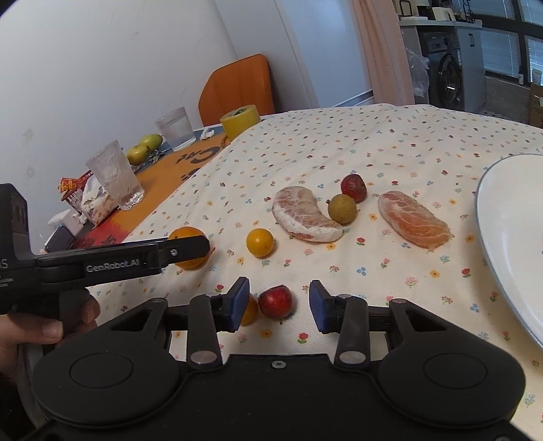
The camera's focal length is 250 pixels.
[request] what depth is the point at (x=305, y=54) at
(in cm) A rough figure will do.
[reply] 78 cm
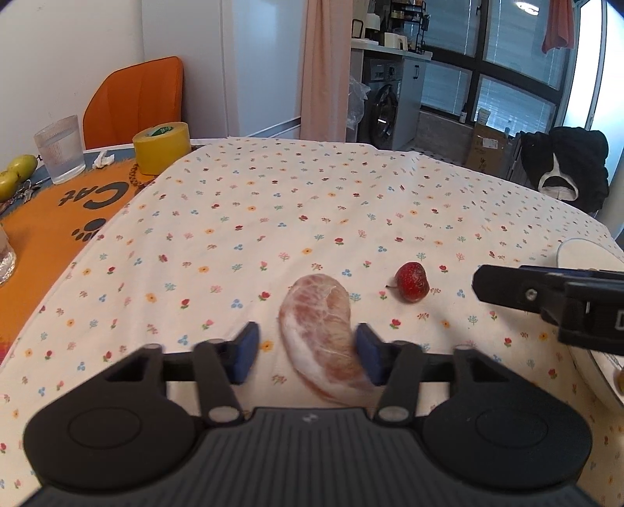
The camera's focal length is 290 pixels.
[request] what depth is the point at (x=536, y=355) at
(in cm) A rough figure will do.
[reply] 15 cm
